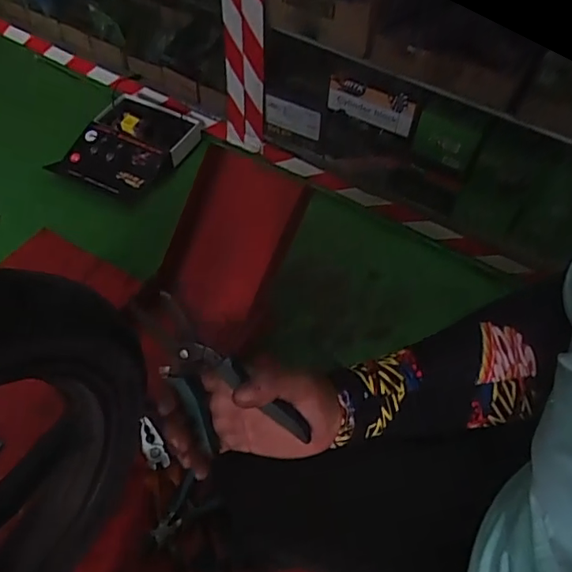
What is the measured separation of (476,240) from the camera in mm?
1090

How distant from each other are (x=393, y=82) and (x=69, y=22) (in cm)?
83.6

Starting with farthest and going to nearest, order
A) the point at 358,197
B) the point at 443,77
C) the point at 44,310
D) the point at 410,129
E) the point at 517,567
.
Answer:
1. the point at 358,197
2. the point at 410,129
3. the point at 443,77
4. the point at 44,310
5. the point at 517,567

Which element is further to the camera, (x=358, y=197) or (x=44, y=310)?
(x=358, y=197)

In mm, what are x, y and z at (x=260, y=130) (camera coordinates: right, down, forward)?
(-59, -358, 1252)

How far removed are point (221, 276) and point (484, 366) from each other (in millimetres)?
611

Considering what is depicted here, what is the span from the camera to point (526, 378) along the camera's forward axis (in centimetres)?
46.3

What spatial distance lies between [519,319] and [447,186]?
21.83 inches

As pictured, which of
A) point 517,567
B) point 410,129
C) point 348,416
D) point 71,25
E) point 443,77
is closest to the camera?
point 517,567

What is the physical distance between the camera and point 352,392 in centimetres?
44.8

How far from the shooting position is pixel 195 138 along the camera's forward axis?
1.283 m

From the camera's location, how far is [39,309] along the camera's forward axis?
0.375m

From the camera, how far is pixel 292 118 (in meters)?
1.166

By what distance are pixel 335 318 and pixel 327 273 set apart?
104 millimetres

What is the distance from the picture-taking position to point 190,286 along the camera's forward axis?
96.9 cm

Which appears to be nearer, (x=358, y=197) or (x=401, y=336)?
(x=401, y=336)

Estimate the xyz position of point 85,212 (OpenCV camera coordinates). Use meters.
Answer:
(-0.471, -0.172, 1.277)

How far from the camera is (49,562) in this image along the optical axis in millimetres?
560

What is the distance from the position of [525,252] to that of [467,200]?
5.80 inches

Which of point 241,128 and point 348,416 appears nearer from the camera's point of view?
point 348,416

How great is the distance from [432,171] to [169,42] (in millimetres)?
697

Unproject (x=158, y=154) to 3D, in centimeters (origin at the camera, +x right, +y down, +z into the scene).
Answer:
(-28.6, -29.5, 121.7)

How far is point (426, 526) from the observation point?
59.8 cm
